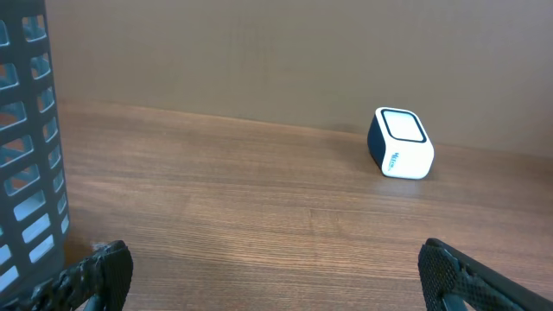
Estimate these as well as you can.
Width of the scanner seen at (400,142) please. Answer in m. About 0.117 meters
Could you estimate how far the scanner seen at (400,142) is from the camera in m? About 0.474 meters
